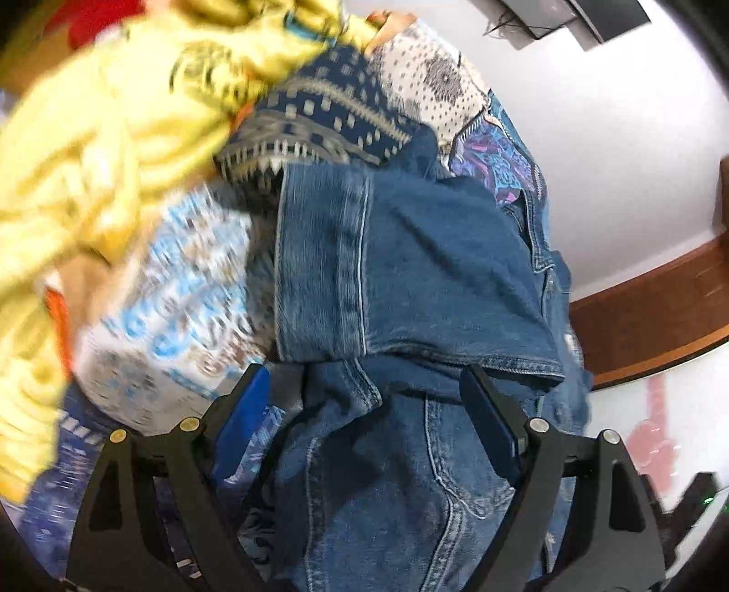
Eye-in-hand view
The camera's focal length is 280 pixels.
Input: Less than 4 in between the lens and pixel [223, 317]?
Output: no
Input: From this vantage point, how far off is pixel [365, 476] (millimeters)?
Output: 119 mm
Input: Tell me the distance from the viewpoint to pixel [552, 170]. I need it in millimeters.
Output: 1216 mm
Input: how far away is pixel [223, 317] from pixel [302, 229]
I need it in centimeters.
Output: 6.6 cm
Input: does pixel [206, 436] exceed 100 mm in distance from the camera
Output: no
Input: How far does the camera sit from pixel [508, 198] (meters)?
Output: 0.409 m
